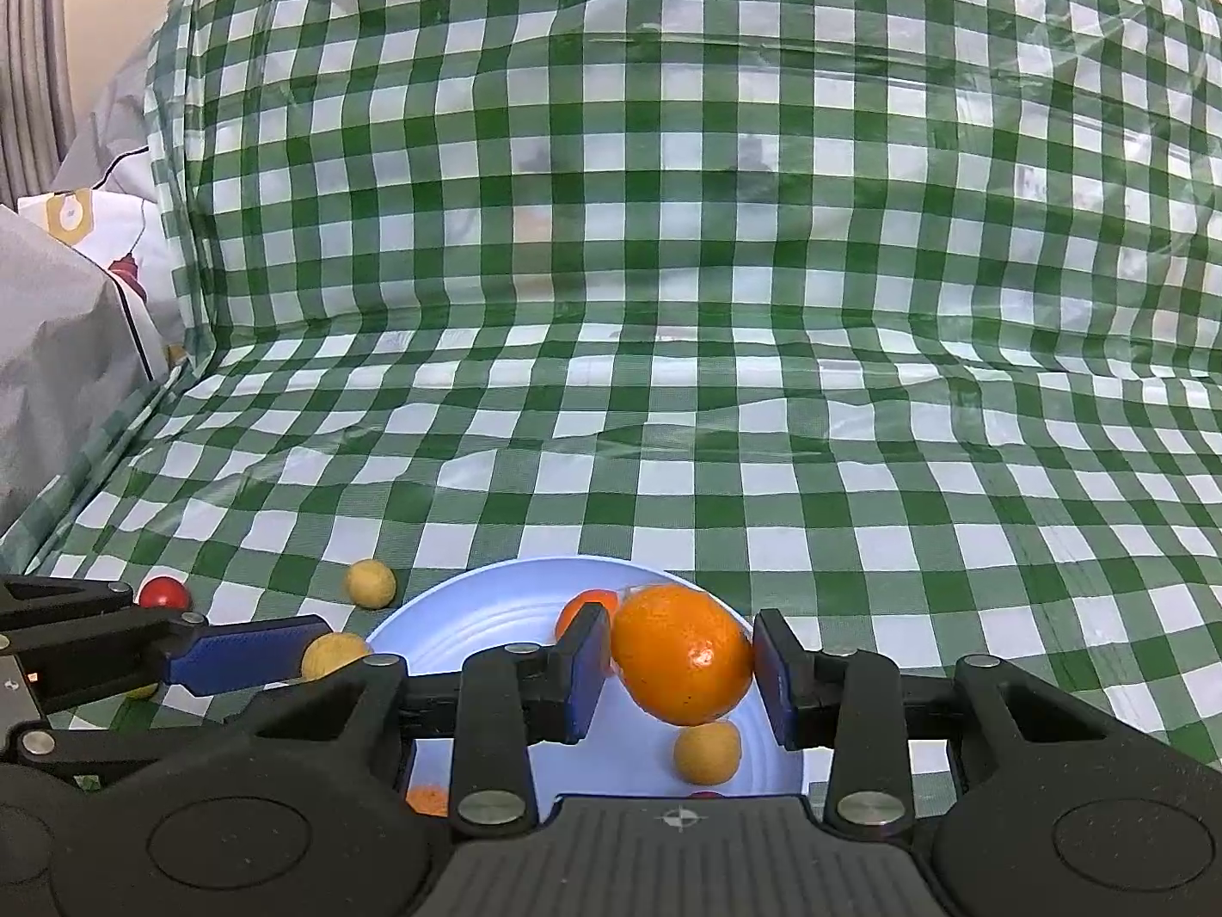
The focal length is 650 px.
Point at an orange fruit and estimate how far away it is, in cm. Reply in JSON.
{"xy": [685, 660], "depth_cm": 13.0}
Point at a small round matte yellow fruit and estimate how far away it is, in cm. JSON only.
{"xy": [704, 749], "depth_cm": 23.0}
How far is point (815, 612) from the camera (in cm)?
31.2
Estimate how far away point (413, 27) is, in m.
0.412
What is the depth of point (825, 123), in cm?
45.6
